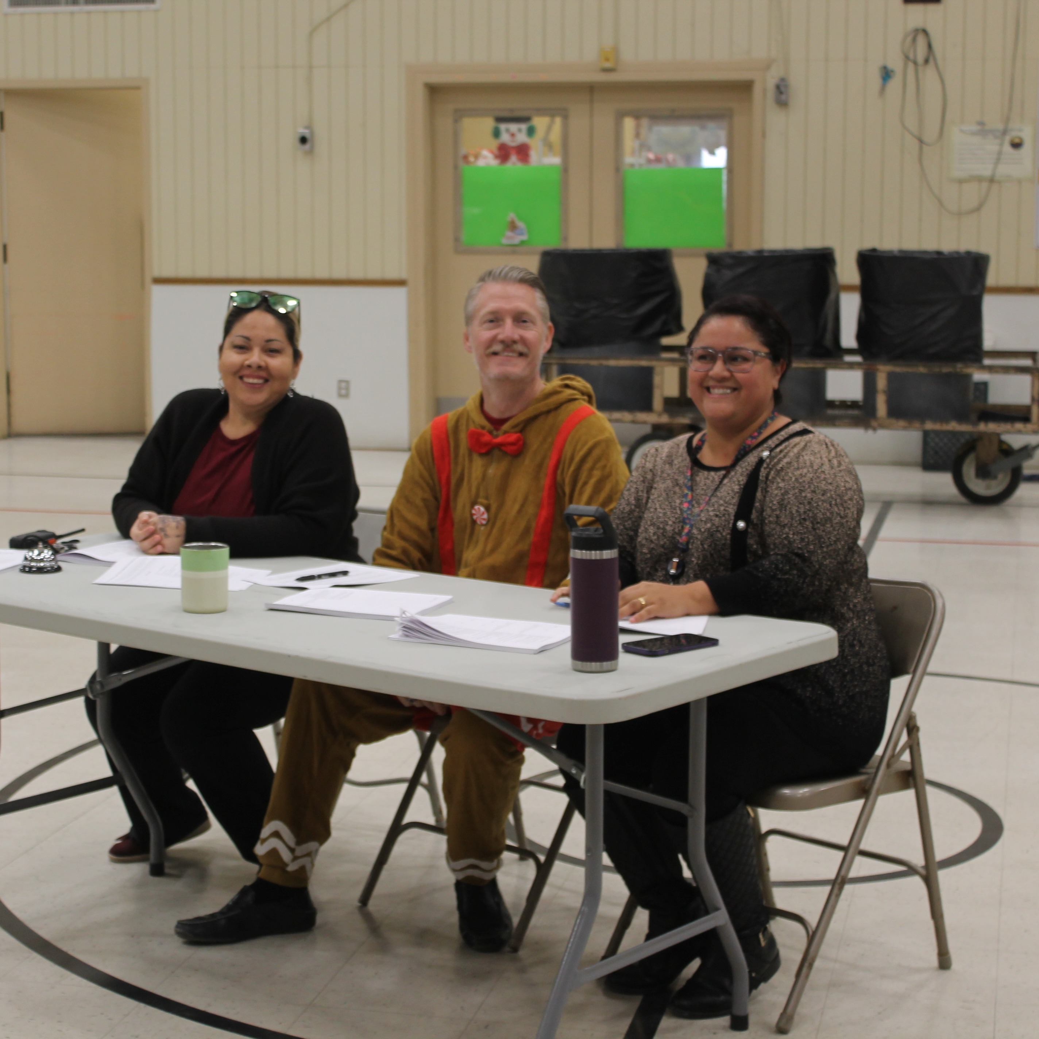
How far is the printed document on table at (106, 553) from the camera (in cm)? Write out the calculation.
Edges: (59, 560), (136, 543)
Actual size ~ 15.5 cm
Size in the image = sqrt((136 - 59)**2 + (560 - 543)**2) = 79 px
Focal length ~ 1310 px
Distance from the camera = focal length * actual size / size in the image = 1310 * 15.5 / 79 = 257.0 cm
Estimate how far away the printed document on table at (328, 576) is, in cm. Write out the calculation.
Edges: (258, 581), (417, 573)
Actual size ~ 29.1 cm
Size in the image = sqrt((417 - 258)**2 + (581 - 573)**2) = 159 px
Distance from the camera = focal length * actual size / size in the image = 1310 * 29.1 / 159 = 239.8 cm
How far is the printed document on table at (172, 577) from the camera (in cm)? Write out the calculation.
Edges: (107, 569), (264, 576)
Actual size ~ 28.4 cm
Size in the image = sqrt((264 - 107)**2 + (576 - 569)**2) = 157 px
Distance from the camera = focal length * actual size / size in the image = 1310 * 28.4 / 157 = 237.0 cm
